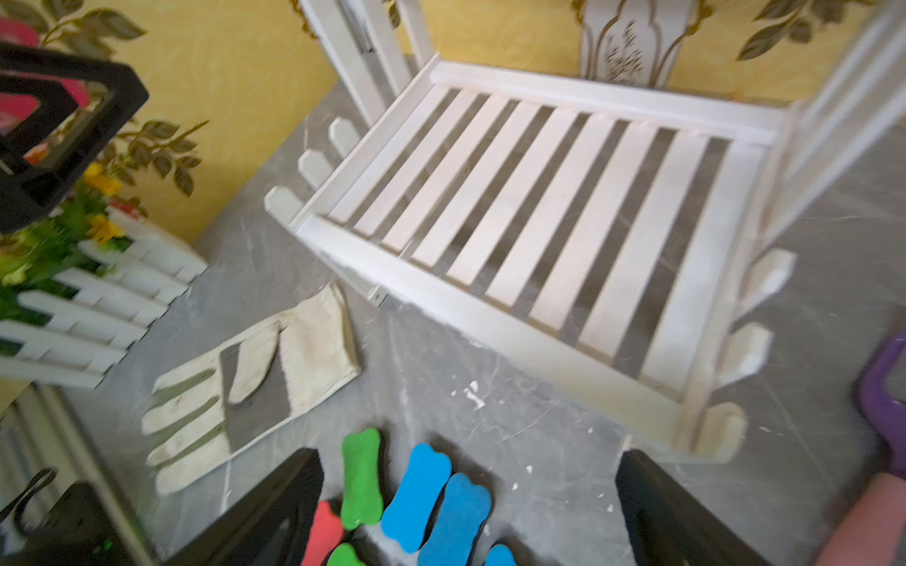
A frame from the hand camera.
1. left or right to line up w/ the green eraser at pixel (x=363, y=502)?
left
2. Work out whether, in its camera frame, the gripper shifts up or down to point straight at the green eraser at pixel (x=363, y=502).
down
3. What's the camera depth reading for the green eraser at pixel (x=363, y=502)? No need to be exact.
around 0.27 metres
